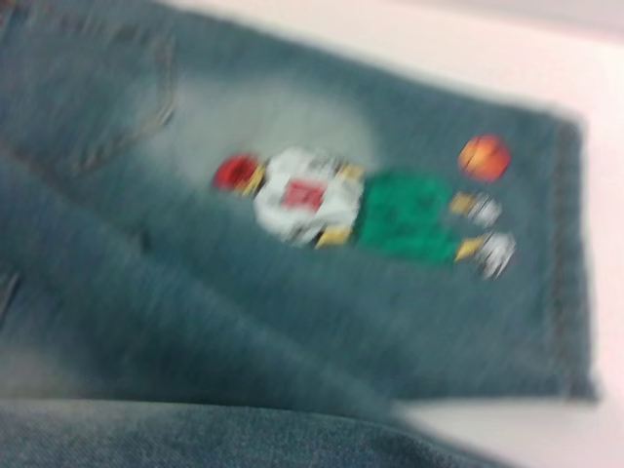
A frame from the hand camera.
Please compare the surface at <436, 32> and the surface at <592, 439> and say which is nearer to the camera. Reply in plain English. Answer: The surface at <592, 439> is closer.
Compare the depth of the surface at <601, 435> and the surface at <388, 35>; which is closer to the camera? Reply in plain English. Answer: The surface at <601, 435>, I think.
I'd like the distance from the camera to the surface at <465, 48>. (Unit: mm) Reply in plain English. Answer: I'd say 391 mm.
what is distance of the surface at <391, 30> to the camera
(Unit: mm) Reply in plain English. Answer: Depth: 395 mm.
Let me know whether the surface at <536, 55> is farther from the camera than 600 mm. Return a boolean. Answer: false
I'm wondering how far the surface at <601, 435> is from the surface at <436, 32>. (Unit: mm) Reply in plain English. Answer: Straight line: 265 mm.
